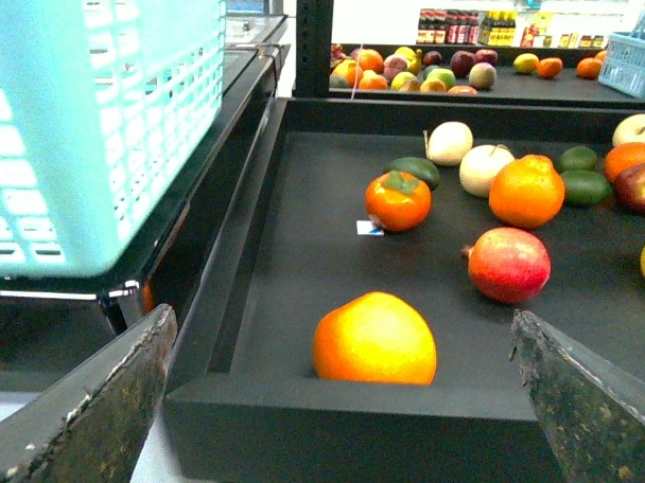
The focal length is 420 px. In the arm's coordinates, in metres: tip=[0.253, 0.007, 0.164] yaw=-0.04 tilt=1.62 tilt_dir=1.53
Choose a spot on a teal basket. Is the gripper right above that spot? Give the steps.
Teal basket: at (94, 124)
Spot straight below the gripper: below the image
Gap right in the image ≈ -0.101 m
Gap up in the image ≈ 0.107 m
Image right, in the arm's axes = (cos(yaw), sin(yaw)) = (cos(-0.04), sin(-0.04)) = (0.999, -0.040)
Image up, in the arm's axes = (-sin(yaw), cos(yaw)) = (0.040, 0.999)
Move = gap right * image right + gap up * image up = -0.101 * (0.999, -0.040) + 0.107 * (0.040, 0.999) = (-0.097, 0.111) m
Goal = tip + move = (0.253, 0.007) + (-0.097, 0.111) = (0.156, 0.118) m
Length of the move = sqrt((-0.097)^2 + 0.111^2) = 0.147 m
Lined up (within 0.02 m)? 0.147 >= 0.02, so no
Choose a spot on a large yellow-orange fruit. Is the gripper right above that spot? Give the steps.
Large yellow-orange fruit: at (376, 340)
Spot straight below the gripper: below the image
Gap right in the image ≈ 0.049 m
Gap up in the image ≈ 0.160 m
Image right, in the arm's axes = (cos(yaw), sin(yaw)) = (cos(-0.04), sin(-0.04)) = (0.999, -0.040)
Image up, in the arm's axes = (-sin(yaw), cos(yaw)) = (0.040, 0.999)
Move = gap right * image right + gap up * image up = 0.049 * (0.999, -0.040) + 0.160 * (0.040, 0.999) = (0.055, 0.158) m
Goal = tip + move = (0.253, 0.007) + (0.055, 0.158) = (0.308, 0.165) m
Length of the move = sqrt(0.055^2 + 0.158^2) = 0.167 m
Lined up (within 0.02 m)? 0.167 >= 0.02, so no
